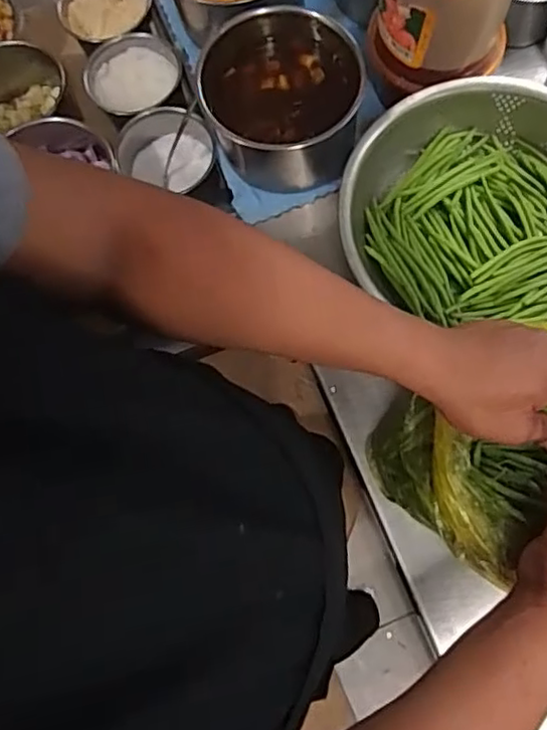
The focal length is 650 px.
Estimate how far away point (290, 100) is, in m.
0.672
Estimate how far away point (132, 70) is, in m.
0.811
